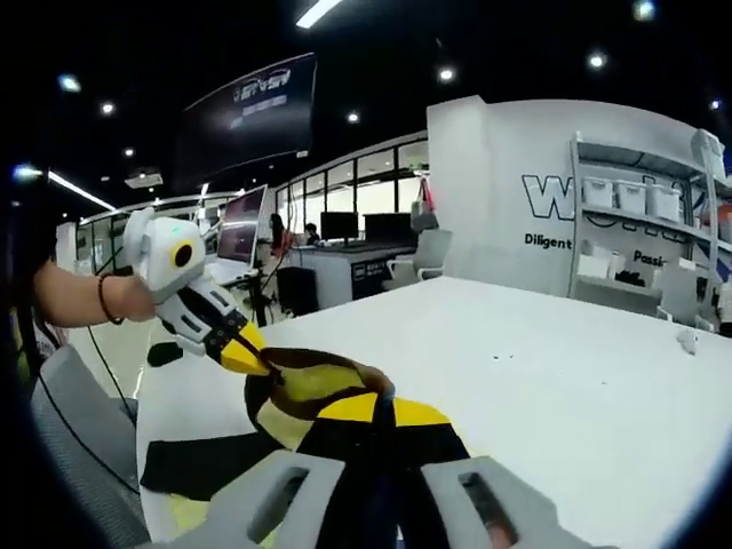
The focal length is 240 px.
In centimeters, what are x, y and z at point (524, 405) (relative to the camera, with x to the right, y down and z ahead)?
(20.9, 17.2, 27.4)

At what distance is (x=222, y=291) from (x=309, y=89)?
1.913 feet

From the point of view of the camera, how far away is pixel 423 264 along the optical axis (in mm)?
2336

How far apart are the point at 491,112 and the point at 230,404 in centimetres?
324.4

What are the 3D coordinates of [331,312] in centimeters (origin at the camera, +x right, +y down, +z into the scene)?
(-14.1, 7.5, 68.0)

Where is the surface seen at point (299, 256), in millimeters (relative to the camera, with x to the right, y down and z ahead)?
(-960, -352, 2732)

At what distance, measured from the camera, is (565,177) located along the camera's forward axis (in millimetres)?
1737

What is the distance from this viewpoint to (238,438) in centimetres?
21.7

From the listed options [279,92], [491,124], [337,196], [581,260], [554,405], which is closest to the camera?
[554,405]

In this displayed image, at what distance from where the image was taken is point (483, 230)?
2.307 metres

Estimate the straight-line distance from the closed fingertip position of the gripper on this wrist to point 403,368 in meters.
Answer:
0.287

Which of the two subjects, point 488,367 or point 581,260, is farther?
point 581,260

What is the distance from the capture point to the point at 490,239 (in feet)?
7.674

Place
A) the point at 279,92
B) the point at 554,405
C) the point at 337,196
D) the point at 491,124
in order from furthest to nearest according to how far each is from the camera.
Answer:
the point at 337,196, the point at 491,124, the point at 279,92, the point at 554,405

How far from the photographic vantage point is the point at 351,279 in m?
2.238

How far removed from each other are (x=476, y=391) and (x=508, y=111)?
118.41 inches

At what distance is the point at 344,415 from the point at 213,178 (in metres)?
0.808

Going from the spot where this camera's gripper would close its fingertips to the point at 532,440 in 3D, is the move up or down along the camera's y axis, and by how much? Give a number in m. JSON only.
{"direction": "down", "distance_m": 0.134}

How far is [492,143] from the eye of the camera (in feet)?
7.124

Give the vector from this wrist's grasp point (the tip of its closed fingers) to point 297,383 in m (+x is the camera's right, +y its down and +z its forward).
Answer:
(-0.079, 0.025, 0.053)

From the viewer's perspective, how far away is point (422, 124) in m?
3.027

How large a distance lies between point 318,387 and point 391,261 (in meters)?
2.300

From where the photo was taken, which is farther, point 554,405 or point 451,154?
point 451,154

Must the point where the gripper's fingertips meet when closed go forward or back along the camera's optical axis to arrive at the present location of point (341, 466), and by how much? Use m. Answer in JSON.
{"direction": "back", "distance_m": 0.075}

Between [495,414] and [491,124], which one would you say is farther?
[491,124]

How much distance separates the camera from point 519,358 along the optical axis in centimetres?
39.9

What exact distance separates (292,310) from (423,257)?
1.584 meters
